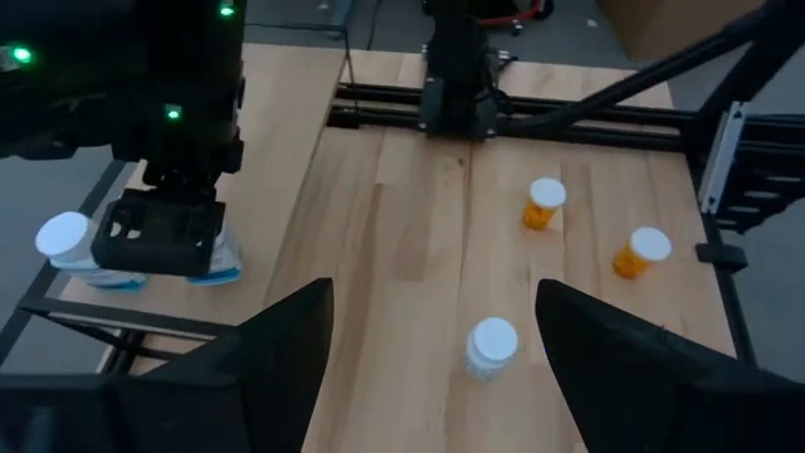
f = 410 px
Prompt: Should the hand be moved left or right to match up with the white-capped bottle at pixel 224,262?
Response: I'm going with left.

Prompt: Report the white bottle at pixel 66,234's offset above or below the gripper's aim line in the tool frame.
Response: You'd move 56mm down.

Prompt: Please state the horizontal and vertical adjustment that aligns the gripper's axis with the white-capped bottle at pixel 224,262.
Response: It's 160mm to the left and 84mm down.

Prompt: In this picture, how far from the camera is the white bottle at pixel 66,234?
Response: Roughly 318mm.

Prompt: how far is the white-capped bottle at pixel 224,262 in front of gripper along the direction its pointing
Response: Around 209mm to go.

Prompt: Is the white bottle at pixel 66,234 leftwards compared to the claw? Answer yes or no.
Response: yes

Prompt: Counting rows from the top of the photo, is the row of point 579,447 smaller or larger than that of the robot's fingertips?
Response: The row number is larger for point 579,447.

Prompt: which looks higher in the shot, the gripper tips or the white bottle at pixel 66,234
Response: In the shot, the white bottle at pixel 66,234 appears higher than the gripper tips.

